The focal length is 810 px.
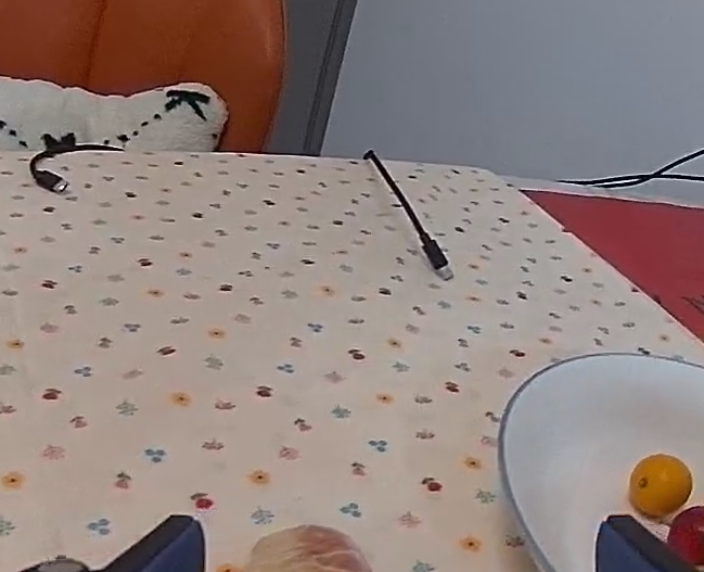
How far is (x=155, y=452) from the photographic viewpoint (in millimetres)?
286

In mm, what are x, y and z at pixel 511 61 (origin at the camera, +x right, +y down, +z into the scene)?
(276, -399, 1371)

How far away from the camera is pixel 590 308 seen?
47.9 centimetres

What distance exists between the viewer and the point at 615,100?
1.164 m

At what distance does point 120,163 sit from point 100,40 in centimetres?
46.3

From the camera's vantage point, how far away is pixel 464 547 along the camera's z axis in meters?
0.276

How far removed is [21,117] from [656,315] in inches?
25.91

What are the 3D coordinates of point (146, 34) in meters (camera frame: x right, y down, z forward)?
(-0.242, -0.296, 0.895)

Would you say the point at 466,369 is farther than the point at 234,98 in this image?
No

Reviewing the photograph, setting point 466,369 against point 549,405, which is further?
point 466,369

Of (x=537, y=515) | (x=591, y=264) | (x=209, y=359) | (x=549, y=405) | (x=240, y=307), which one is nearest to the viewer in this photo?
(x=537, y=515)

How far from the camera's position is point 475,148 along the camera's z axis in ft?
4.829

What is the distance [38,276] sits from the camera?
0.375 m

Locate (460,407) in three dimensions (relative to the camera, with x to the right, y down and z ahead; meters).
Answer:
(0.048, 0.054, 0.355)

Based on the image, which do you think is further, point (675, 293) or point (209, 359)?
point (675, 293)

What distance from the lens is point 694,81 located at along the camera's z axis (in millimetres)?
1030

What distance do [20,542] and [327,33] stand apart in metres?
1.781

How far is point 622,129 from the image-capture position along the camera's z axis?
3.802 feet

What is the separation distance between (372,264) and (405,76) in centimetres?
128.5

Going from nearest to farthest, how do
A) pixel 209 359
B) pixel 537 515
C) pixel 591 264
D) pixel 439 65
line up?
1. pixel 537 515
2. pixel 209 359
3. pixel 591 264
4. pixel 439 65

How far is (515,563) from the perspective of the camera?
273mm

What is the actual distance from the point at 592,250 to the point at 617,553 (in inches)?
18.90

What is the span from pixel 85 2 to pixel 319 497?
2.605 ft
